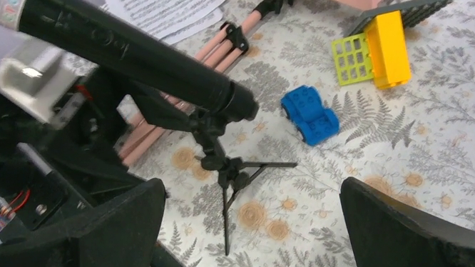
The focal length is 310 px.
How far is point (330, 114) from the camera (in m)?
0.45
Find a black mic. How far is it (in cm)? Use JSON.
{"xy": [16, 0], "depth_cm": 16.1}
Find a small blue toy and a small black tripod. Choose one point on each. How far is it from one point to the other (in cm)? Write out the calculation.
Small blue toy: at (314, 119), depth ≈ 46.0 cm
Small black tripod: at (207, 125), depth ≈ 26.8 cm
Gap across the image ≈ 13.2 cm
Depth gap = 46.0 - 26.8 = 19.2 cm
Total distance = √(gap across the image² + depth gap²) = √(13.2² + 19.2²) = 23.3 cm
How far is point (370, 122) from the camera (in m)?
0.47
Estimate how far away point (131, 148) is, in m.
0.47
